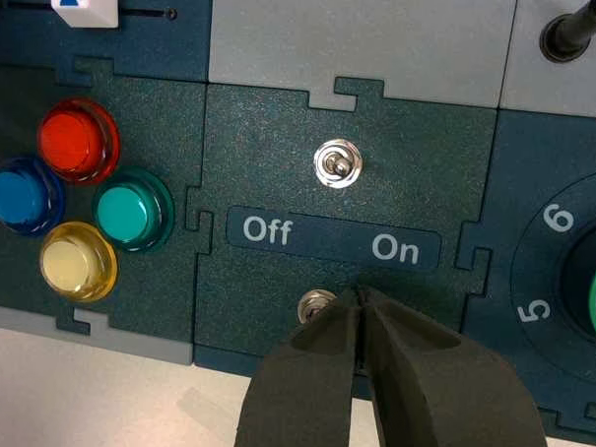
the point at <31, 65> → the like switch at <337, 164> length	12 centimetres.
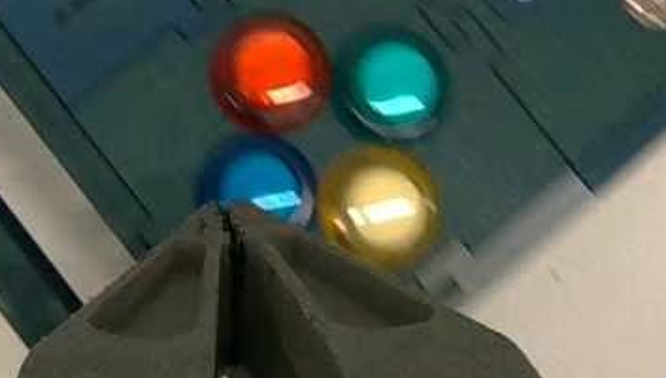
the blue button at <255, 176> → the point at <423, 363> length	14 centimetres.
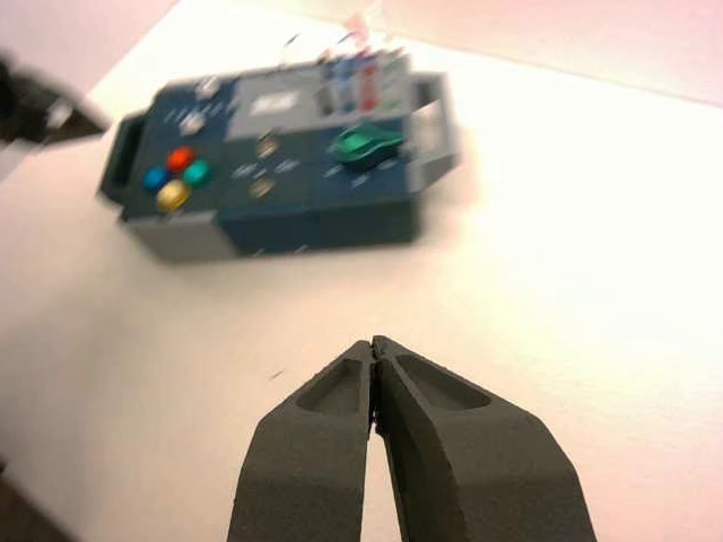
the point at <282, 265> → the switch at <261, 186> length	10 centimetres.
